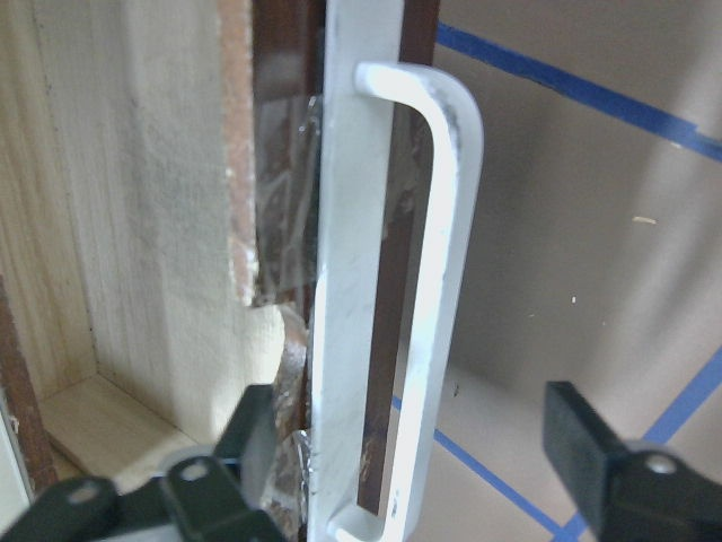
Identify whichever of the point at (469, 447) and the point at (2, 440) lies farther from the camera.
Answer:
point at (469, 447)
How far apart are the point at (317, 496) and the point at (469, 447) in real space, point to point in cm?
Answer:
19.5
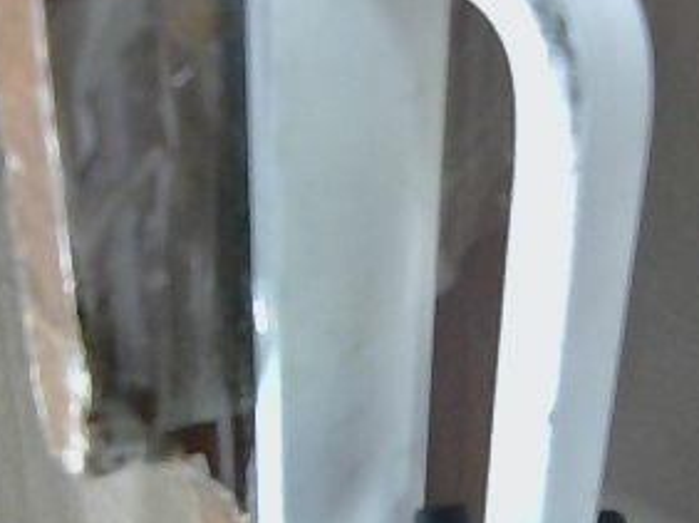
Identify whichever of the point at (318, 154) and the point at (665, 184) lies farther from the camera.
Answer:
point at (665, 184)
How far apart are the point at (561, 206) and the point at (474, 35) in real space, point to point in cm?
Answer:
3.4
